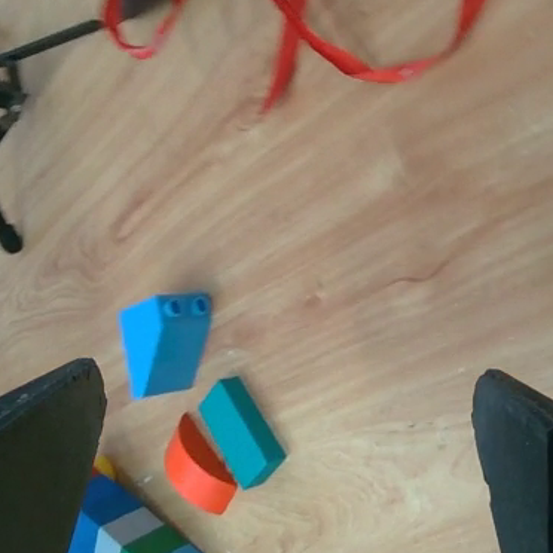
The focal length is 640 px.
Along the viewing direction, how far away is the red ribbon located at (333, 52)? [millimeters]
256 millimeters.

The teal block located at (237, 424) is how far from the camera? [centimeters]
31 centimeters.

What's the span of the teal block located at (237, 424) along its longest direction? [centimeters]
5 centimeters.

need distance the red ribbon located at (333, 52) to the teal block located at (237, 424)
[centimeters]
17 centimeters.

